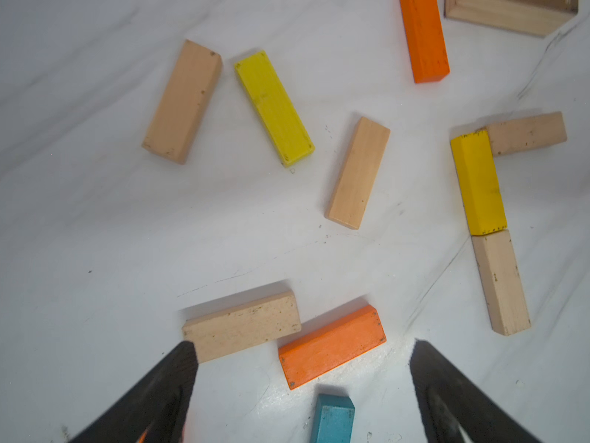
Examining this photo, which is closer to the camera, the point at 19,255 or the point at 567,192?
the point at 19,255

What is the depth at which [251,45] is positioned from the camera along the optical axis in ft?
0.72

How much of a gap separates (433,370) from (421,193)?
0.18 m

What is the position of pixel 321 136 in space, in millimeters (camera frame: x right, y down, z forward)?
(24, -72, 223)

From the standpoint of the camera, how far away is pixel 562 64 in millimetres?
254

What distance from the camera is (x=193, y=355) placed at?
0.323 feet

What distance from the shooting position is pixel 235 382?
0.21 m

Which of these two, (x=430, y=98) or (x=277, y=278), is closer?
(x=277, y=278)

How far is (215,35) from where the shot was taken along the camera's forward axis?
0.21 metres

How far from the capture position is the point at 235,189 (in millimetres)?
213

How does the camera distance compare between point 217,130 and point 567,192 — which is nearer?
point 217,130

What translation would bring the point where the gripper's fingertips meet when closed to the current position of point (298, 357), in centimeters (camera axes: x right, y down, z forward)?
(-0.1, 5.3, 10.5)

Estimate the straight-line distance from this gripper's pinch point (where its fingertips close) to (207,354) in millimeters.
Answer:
130

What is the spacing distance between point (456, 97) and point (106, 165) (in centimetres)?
32.2

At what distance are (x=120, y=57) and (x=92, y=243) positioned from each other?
142 millimetres

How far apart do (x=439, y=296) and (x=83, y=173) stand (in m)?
0.32

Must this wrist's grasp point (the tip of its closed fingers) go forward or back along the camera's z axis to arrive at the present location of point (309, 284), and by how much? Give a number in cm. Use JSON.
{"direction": "forward", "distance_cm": 12.2}

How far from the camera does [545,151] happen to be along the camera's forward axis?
0.817ft

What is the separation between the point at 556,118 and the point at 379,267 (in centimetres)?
22.7

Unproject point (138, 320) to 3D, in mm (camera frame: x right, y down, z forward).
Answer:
(-123, 73, 203)

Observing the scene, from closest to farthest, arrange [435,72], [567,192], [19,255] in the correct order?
[19,255] < [435,72] < [567,192]

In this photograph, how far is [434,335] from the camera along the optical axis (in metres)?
0.23

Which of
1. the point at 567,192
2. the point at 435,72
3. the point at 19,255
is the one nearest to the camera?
the point at 19,255

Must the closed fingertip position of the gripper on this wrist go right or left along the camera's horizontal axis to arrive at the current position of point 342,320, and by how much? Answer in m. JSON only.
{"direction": "right", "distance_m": 0.037}

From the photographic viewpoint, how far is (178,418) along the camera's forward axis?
3.41 inches

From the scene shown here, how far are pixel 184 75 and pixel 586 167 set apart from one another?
410mm

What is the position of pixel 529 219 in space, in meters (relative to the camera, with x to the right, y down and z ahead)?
(0.240, -0.002, 0.245)
